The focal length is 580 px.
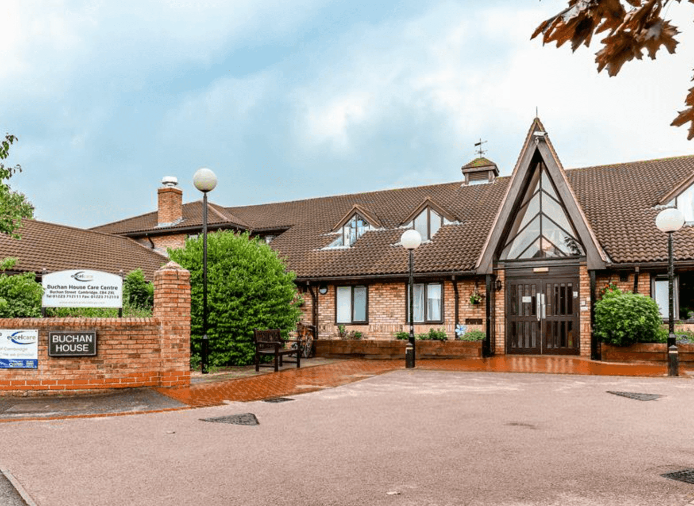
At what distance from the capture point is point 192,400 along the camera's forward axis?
9.38m

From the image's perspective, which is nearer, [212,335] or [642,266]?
[212,335]

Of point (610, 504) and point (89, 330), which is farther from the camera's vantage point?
point (89, 330)

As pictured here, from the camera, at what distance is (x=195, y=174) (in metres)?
12.8

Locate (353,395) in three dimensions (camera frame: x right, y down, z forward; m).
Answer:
(0.11, 2.55, 10.40)

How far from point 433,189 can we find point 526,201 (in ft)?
23.8

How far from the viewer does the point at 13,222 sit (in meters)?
16.1

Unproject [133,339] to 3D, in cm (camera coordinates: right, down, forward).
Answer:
(-382, 154, 1013)

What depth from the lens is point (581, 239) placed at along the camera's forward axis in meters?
18.2

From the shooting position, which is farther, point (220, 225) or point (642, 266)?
point (220, 225)

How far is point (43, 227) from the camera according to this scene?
24278mm

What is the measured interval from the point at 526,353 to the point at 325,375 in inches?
332

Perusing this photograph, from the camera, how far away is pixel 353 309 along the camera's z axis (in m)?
21.7

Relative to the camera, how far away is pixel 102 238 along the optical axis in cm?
2690

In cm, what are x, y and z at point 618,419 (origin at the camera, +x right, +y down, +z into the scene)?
(370, 229, 815)

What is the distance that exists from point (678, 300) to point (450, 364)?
731cm

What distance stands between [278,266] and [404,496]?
1169 cm

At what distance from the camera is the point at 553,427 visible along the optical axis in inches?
300

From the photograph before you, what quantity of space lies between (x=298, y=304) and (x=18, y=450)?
1473cm

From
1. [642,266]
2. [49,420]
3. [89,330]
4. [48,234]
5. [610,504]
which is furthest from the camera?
[48,234]

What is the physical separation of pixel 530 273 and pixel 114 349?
13653 millimetres

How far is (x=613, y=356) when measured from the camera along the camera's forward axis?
16.8 metres

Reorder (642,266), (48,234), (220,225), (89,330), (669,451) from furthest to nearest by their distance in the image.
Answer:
(220,225), (48,234), (642,266), (89,330), (669,451)
